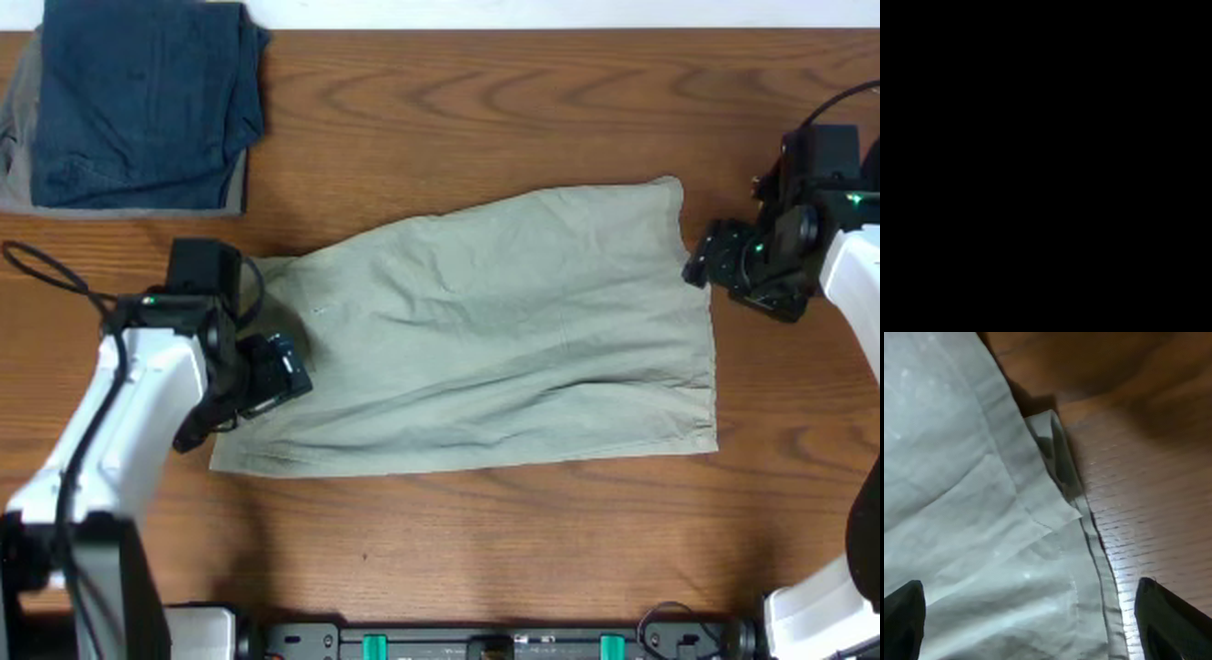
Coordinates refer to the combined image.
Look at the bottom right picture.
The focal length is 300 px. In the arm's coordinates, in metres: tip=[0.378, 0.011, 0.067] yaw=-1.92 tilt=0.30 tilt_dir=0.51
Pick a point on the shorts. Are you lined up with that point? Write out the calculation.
Shorts: pixel (903, 468)
Where the gripper would land: (1059, 526)
Gap right in the picture ≈ -0.099 m
Gap up in the picture ≈ 0.028 m
Picture right, in the arm's axes = (cos(yaw), sin(yaw)) = (cos(-1.92), sin(-1.92)) = (-0.342, -0.940)
Picture up, in the arm's axes = (-sin(yaw), cos(yaw)) = (0.940, -0.342)
Move = gap right × picture right + gap up × picture up = -0.099 × (-0.342, -0.940) + 0.028 × (0.940, -0.342) = (0.060, 0.083) m
Goal = tip + move = (0.378, 0.011) + (0.060, 0.083) = (0.438, 0.094) m
Length of the move = √(0.060² + 0.083²) = 0.102 m
Lined up (within 0.02 m)? 0.102 ≥ 0.02, so no
